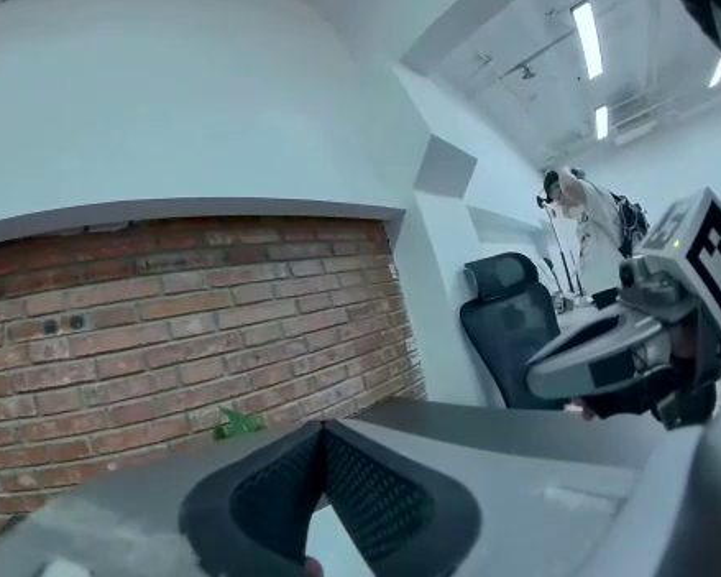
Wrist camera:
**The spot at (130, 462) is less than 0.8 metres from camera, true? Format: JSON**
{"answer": true}

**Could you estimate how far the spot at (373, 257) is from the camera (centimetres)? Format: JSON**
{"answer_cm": 94.5}

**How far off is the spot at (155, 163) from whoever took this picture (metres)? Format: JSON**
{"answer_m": 0.403}

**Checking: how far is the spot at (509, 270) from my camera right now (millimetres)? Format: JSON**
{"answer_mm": 938}

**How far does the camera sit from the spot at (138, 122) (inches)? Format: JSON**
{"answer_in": 15.1}

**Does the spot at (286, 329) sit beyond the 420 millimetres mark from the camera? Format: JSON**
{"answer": true}

